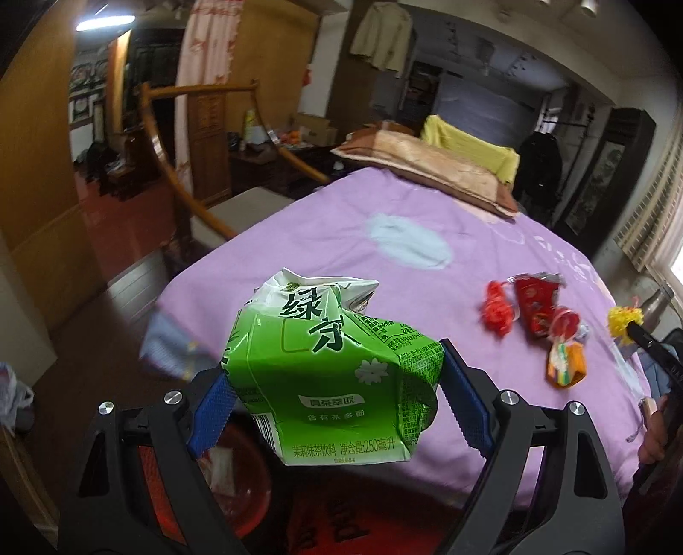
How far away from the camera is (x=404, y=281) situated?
1.115ft

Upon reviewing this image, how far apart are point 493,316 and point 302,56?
265.4cm

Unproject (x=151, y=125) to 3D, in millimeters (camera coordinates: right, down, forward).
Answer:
(-534, -415, 501)

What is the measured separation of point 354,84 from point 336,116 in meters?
0.386

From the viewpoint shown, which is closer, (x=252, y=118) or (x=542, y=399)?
(x=542, y=399)

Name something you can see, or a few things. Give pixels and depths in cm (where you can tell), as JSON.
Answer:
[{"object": "red-lidded cup", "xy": [565, 322], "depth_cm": 27.3}, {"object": "orange-red net", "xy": [497, 308]}, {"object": "red snack bag", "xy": [535, 305], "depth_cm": 30.3}, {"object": "crumpled green carton", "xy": [333, 380], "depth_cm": 8.3}, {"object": "red basin", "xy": [239, 483]}, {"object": "orange wrapper", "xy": [565, 367]}]

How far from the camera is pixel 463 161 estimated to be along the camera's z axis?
731 mm

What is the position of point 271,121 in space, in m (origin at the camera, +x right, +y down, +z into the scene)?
(-0.646, -1.385, 2.055)

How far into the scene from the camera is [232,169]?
5.378 feet

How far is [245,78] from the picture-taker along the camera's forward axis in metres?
1.470

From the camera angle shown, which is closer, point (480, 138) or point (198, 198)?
point (198, 198)

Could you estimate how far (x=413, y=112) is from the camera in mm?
4581

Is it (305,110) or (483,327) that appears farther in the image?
(305,110)

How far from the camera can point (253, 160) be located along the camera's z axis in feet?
5.199

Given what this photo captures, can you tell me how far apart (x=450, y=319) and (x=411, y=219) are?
10.02 inches

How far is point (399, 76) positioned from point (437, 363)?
2.534 metres

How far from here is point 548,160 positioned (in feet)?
5.771

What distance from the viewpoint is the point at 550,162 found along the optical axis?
1.750 m
